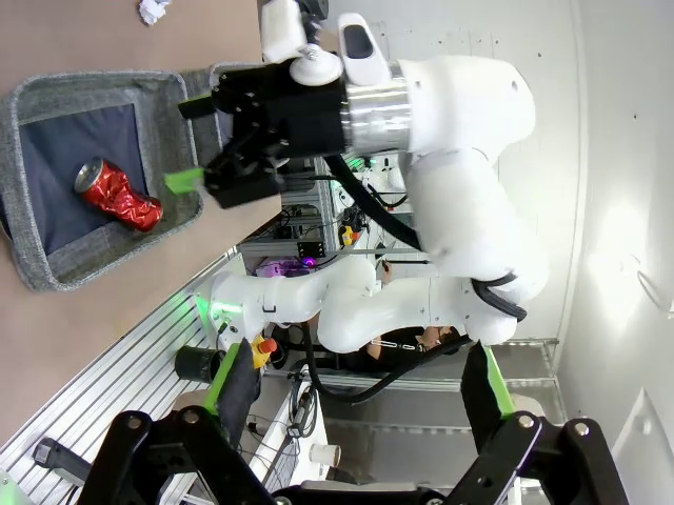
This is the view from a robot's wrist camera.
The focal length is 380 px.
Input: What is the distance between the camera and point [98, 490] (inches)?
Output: 2.5
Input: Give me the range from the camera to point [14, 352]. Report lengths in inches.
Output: 12.8
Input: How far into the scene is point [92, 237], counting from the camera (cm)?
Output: 43.5
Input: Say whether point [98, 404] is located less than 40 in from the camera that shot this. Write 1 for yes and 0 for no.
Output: 1
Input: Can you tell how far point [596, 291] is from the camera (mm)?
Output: 2373
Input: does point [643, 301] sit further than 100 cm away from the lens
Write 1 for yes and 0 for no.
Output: 1
